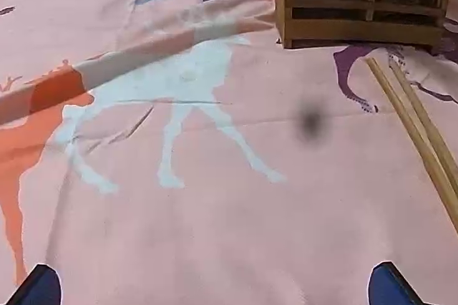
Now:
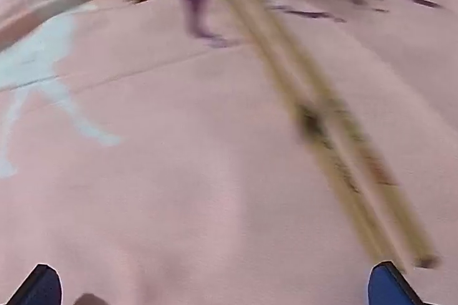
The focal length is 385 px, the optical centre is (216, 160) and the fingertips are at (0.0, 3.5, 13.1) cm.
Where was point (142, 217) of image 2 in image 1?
[306, 252]
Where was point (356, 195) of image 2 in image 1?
out of view
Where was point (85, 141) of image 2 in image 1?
[252, 173]
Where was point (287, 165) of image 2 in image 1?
[427, 231]
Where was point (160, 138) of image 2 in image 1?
[322, 185]
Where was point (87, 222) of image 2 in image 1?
[256, 247]
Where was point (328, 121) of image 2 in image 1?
out of view
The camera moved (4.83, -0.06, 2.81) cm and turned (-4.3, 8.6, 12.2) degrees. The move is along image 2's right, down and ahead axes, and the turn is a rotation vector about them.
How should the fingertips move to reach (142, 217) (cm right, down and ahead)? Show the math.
Match in image 1: (306, 252)
Lens distortion: small
With the camera's turn undone = (306, 252) rotated by (4.3, -8.6, -12.2) degrees = (260, 206)
Shift in x = 260 − 142 = 118 px
Pixels from centre = 260 − 216 = 44 px
Depth = (focal length × move right − pixels from centre × move ahead) / shift = (385 × 4.83 − 44 × 2.81) / 118 = (1859.55 − 123.64) / 118 = 1735.91 / 118 = 14.7 cm
Right of the camera = (x − centre x) × depth / focal length = (142 − 216) × 14.7 / 385 = -2.8 cm
Down from the camera = (y − centre y) × depth / focal length = (217 − 160) × 14.7 / 385 = 2.2 cm
Offset = (right, down, depth) − fingertips = (-2.8, 2.2, 14.7) − (0.0, 3.5, 13.1) = (-2.8, -1.3, 1.6) cm
Between the fingers? no
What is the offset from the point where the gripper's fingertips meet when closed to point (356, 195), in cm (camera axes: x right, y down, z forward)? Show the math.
Match in image 1: out of view, so can't triangulate
Estimated depth ≈ 13.4 cm
Right of the camera ≈ 5.1 cm
Down from the camera ≈ 1.3 cm
Offset = (right, down, depth) − fingertips = (5.1, 1.3, 13.4) − (0.0, 3.5, 13.1) = (5.1, -2.2, 0.3) cm
Between the fingers? no
